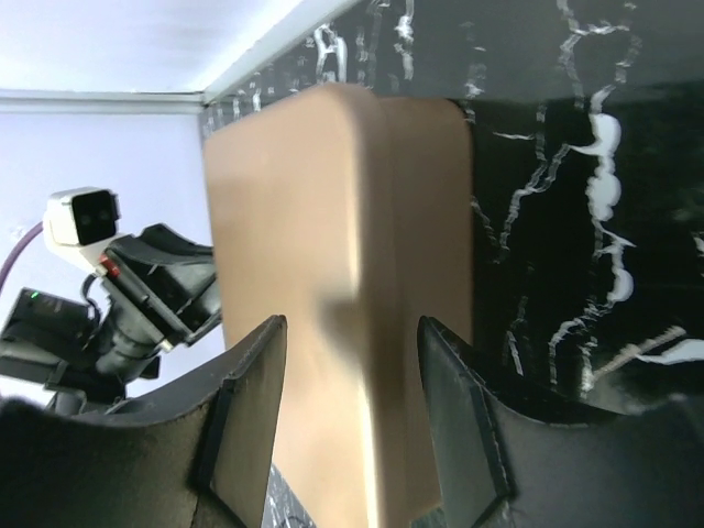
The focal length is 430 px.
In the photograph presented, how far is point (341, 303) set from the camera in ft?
0.459

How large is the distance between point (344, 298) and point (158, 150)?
27.88 inches

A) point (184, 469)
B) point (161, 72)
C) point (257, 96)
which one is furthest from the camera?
point (161, 72)

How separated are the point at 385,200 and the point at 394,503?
101 mm

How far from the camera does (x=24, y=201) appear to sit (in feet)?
2.153

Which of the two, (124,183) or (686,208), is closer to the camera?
(686,208)

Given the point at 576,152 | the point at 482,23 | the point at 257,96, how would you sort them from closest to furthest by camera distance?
the point at 576,152 → the point at 482,23 → the point at 257,96

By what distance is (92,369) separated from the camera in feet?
1.261

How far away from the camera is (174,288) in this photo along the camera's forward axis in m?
0.342

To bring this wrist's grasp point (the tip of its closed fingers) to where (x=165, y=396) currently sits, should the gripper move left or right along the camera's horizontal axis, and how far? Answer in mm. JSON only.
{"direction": "left", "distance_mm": 34}

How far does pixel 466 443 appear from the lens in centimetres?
8.7

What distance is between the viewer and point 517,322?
156 millimetres

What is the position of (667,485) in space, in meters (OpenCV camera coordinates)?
(0.026, 0.018, 0.036)

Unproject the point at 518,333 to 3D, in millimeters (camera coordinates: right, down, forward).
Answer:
(59, 24, 156)

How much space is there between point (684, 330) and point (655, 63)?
0.067 meters

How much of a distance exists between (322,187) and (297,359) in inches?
3.07

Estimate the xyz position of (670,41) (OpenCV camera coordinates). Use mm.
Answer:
(74, -54, 101)

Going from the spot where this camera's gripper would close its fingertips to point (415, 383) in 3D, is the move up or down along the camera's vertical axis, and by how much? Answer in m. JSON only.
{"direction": "down", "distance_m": 0.019}

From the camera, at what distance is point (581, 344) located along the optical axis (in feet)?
0.438

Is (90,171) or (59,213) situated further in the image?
(90,171)

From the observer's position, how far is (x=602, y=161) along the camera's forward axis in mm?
119

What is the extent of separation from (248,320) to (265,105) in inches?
8.61

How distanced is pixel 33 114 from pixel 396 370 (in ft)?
2.467

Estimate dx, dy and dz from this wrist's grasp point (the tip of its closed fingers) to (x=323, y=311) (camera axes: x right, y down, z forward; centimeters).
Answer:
(-1.0, -0.4, 0.3)

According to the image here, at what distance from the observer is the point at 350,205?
0.127 m

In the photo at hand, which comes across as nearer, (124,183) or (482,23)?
(482,23)

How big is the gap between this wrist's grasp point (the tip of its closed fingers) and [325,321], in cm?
1.0
